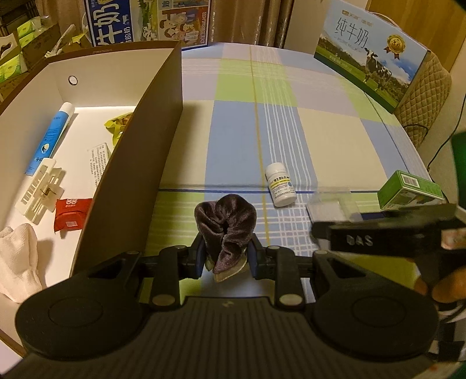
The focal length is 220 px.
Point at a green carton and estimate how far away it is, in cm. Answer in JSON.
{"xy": [411, 191], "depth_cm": 21.5}
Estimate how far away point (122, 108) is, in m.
0.312
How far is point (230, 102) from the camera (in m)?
0.342
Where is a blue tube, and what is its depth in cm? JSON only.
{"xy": [49, 134], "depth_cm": 25.5}
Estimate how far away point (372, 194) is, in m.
0.267
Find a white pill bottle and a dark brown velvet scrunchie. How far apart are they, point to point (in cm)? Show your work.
White pill bottle: pixel (280, 185), depth ~ 23.5 cm
Dark brown velvet scrunchie: pixel (225, 224), depth ~ 12.8 cm
Gap across the image ~ 6.3 cm
Depth gap = 23.5 - 12.8 = 10.7 cm
Straight-line distance = sqrt(gap across the image**2 + depth gap**2) = sqrt(6.3**2 + 10.7**2) = 12.4 cm
